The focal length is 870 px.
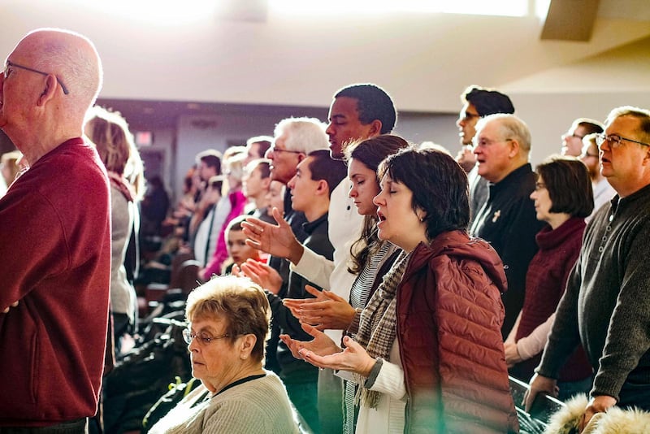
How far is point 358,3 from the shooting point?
939 cm

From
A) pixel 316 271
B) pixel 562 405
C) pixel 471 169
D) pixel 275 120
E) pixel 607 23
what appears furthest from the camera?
pixel 275 120

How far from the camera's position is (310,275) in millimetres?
2963

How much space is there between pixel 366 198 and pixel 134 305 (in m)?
1.80

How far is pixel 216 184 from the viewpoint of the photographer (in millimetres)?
7312

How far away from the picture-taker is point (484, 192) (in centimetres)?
452

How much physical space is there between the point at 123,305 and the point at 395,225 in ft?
6.21

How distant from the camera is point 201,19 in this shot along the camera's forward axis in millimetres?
9297

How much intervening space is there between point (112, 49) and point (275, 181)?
19.4 ft

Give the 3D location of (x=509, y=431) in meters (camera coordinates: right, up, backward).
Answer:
(0.42, -0.49, -1.98)

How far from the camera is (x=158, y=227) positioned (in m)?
11.4

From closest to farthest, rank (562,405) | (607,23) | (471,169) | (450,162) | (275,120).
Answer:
(450,162), (562,405), (471,169), (607,23), (275,120)

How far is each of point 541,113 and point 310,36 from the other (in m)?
2.61

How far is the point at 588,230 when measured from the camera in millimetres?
2965

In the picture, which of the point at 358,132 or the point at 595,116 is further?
the point at 595,116

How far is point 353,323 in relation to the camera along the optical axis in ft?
7.68

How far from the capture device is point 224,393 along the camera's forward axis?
2.25 meters

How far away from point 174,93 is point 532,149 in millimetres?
3904

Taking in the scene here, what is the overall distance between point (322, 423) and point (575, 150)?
2.66 meters

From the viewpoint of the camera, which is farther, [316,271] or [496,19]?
[496,19]

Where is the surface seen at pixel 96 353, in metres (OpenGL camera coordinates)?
(-0.53, -0.32, -2.02)

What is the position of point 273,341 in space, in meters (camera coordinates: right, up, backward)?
(-0.22, -0.54, -3.77)

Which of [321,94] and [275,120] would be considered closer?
[321,94]
